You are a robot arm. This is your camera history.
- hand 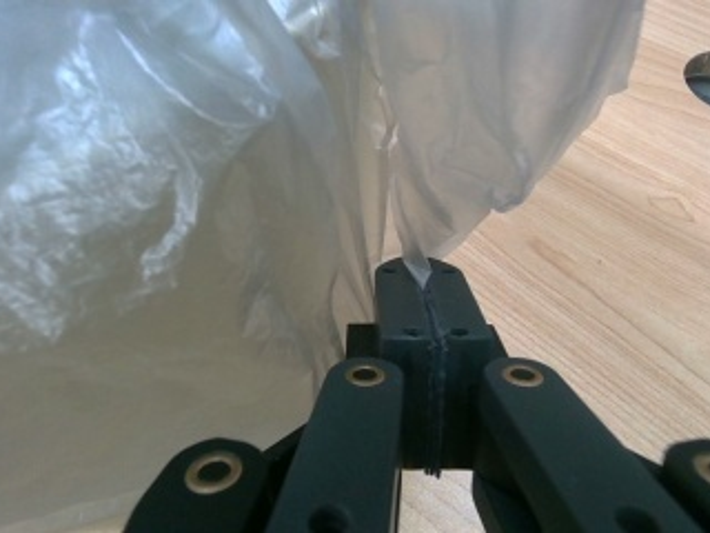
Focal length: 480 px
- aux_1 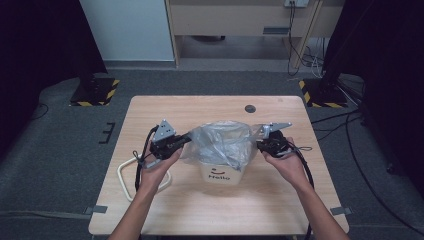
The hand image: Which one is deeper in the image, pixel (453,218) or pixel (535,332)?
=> pixel (535,332)
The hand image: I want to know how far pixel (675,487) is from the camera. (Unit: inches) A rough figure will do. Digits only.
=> 2
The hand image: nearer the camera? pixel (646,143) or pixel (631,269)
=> pixel (631,269)
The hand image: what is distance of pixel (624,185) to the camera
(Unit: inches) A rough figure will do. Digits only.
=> 9
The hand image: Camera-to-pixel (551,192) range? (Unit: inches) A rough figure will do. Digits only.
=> 9
